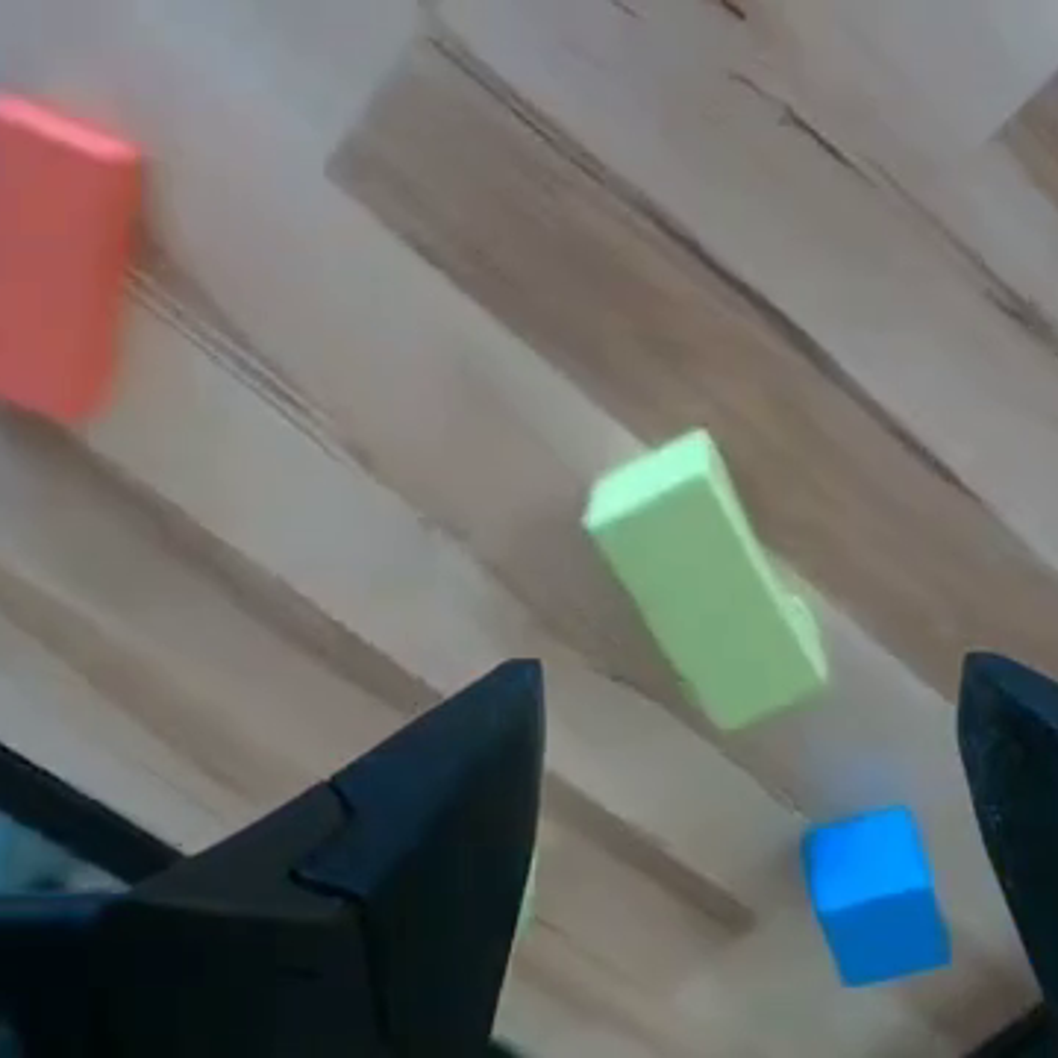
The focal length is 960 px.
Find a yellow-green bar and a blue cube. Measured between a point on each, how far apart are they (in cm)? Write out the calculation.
Yellow-green bar: pixel (706, 583), depth: about 20.8 cm
Blue cube: pixel (871, 889), depth: about 24.7 cm
Gap across the image: about 9.3 cm
Depth gap = 24.7 - 20.8 = 3.9 cm
Total distance = sqrt(gap across the image^2 + depth gap^2) = sqrt(9.3^2 + 3.9^2) = 10.1 cm
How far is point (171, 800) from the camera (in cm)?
26.8
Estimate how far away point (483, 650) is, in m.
0.249
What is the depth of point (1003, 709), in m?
0.092
